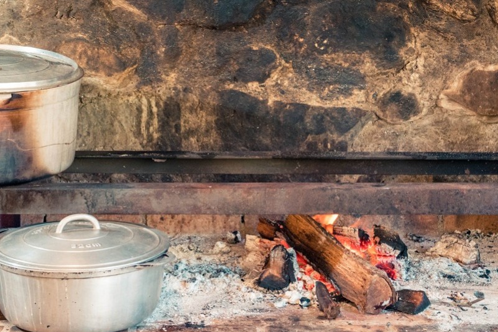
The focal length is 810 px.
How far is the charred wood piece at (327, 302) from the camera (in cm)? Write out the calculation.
Edges: (315, 282), (338, 316)
Physical size ≈ 15.4 cm
Size in the image = √((338 − 315)² + (316 − 282)²) = 41 px
Depth = focal length × physical size ÷ size in the image = 810 × 15.4 ÷ 41 = 304.2 cm
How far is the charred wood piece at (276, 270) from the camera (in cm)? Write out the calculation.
Edges: (276, 244), (276, 290)
Physical size ≈ 18.2 cm
Size in the image = 290 − 244 = 46 px
Depth = focal length × physical size ÷ size in the image = 810 × 18.2 ÷ 46 = 320.5 cm
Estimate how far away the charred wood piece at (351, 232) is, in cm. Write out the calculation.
Edges: (333, 227), (370, 236)
Physical size ≈ 17.2 cm
Size in the image = √((370 − 333)² + (236 − 227)²) = 38 px
Depth = focal length × physical size ÷ size in the image = 810 × 17.2 ÷ 38 = 366.6 cm
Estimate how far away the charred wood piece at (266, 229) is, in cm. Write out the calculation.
Edges: (256, 225), (278, 230)
Physical size ≈ 10.1 cm
Size in the image = √((278 − 256)² + (230 − 225)²) = 23 px
Depth = focal length × physical size ÷ size in the image = 810 × 10.1 ÷ 23 = 355.7 cm
